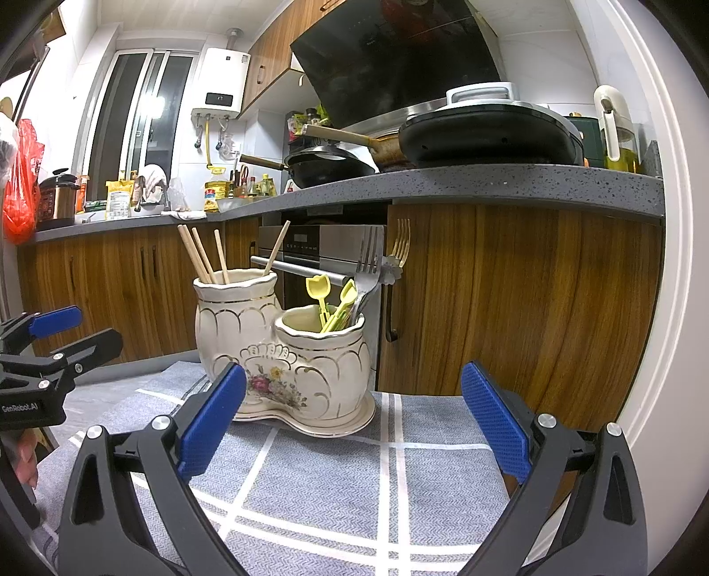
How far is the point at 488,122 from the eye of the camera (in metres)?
0.25

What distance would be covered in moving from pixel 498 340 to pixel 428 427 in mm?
167

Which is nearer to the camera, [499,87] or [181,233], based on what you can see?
[181,233]

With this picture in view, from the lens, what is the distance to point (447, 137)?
304 mm

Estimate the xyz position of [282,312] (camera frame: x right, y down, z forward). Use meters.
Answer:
(-0.067, 0.021, 0.255)

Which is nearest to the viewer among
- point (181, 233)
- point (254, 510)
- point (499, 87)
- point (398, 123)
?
point (254, 510)

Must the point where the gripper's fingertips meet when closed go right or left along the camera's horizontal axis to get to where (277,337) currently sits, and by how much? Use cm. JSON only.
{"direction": "left", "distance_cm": 6.6}

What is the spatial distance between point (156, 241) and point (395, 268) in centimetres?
125.7

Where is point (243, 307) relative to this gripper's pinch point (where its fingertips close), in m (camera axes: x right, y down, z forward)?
(-0.093, -0.022, 0.092)

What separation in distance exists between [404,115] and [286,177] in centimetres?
96.2

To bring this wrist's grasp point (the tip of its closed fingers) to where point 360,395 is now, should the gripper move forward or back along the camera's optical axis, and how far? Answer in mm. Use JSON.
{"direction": "forward", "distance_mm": 109}

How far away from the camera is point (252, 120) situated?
1.55 metres

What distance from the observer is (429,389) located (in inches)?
17.43

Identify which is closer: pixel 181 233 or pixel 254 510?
pixel 254 510

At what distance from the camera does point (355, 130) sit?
1.19 m

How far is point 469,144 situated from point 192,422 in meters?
0.38

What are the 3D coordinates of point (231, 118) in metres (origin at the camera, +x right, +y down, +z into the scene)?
(-0.865, -1.237, 1.542)

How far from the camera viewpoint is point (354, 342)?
226mm

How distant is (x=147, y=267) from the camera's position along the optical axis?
3.346 ft

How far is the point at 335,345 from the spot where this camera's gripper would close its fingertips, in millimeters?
88

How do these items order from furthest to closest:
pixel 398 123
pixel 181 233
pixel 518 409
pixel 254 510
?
pixel 398 123 → pixel 181 233 → pixel 254 510 → pixel 518 409

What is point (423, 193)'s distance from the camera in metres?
0.37

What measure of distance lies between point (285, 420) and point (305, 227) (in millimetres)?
527

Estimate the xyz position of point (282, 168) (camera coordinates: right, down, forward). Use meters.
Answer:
(-0.271, -0.477, 0.964)

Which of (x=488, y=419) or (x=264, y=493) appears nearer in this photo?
(x=488, y=419)

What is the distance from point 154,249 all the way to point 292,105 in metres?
1.20

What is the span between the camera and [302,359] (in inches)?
8.42
